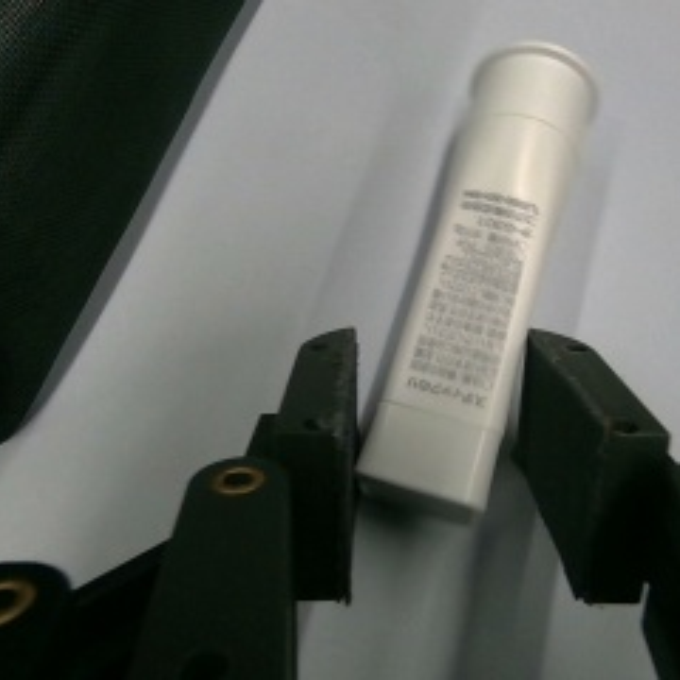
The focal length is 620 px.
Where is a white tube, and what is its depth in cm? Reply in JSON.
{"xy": [426, 460], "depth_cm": 8.8}
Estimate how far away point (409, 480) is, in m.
0.090
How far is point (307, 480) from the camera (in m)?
0.070
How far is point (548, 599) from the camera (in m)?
0.102
